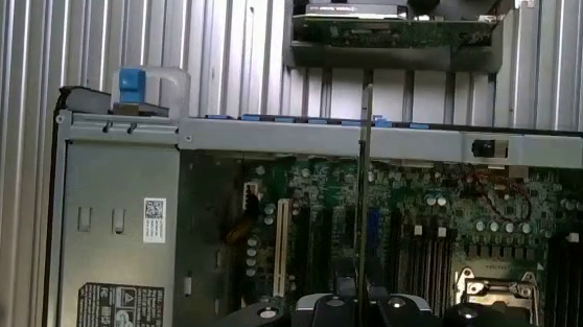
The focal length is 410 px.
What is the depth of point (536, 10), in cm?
39.3
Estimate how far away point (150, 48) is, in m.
0.399
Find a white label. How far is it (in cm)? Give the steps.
Location: (154, 206)
Edge pixels: (154, 199), (154, 242)
Size in the image = 242 - 199 = 43 px
Actual size: about 2.5 cm
Depth = focal length * actual size / size in the image = 410 * 2.5 / 43 = 23.8 cm
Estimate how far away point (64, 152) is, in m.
0.232
